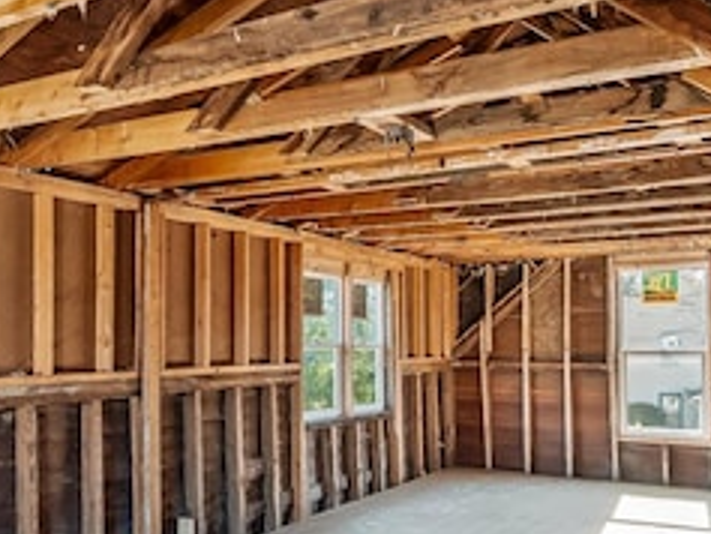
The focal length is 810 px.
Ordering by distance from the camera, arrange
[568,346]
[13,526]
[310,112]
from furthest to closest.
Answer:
[568,346] → [13,526] → [310,112]

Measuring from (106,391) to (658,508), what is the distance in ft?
15.9

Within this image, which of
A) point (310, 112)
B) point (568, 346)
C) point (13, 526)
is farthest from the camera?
point (568, 346)

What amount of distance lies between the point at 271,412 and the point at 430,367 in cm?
309

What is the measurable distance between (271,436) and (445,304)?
141 inches

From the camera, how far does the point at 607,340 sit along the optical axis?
27.9 ft

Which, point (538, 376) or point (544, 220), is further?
point (538, 376)

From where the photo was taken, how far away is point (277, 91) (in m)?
3.44

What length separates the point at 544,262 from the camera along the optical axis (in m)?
8.90

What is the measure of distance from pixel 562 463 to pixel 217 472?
449 centimetres

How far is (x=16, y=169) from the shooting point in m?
4.12

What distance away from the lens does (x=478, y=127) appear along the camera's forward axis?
3667mm

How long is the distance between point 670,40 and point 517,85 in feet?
1.62

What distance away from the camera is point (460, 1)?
2.24m

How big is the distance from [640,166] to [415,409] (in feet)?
14.7

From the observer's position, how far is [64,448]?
4328 mm

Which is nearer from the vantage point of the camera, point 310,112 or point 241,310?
point 310,112

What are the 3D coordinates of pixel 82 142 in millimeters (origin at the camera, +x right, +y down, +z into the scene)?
(-1340, -586, 3930)

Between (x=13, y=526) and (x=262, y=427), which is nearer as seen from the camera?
(x=13, y=526)

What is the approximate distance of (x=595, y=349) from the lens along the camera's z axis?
8.57 m

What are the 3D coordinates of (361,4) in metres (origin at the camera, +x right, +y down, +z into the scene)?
(0.00, -0.72, 2.40)

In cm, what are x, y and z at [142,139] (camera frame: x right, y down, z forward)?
(-99, -56, 372)

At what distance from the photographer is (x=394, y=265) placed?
8.15m
